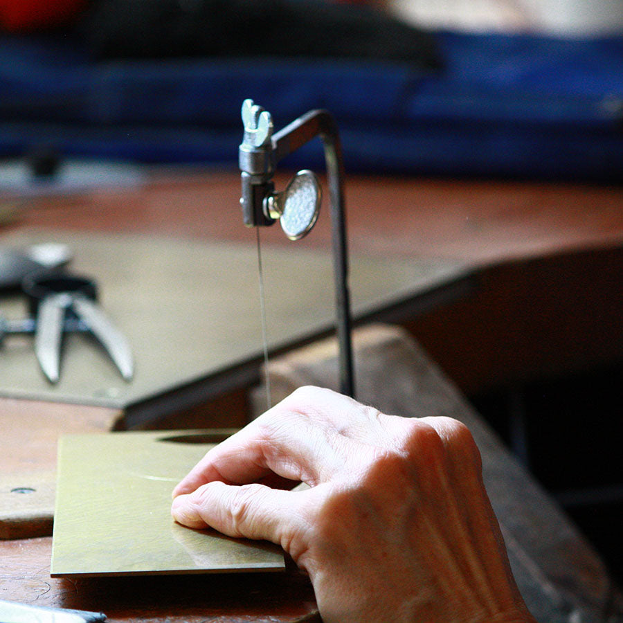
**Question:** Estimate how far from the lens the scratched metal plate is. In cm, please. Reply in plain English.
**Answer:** The scratched metal plate appears at a camera distance of 60.0 cm.

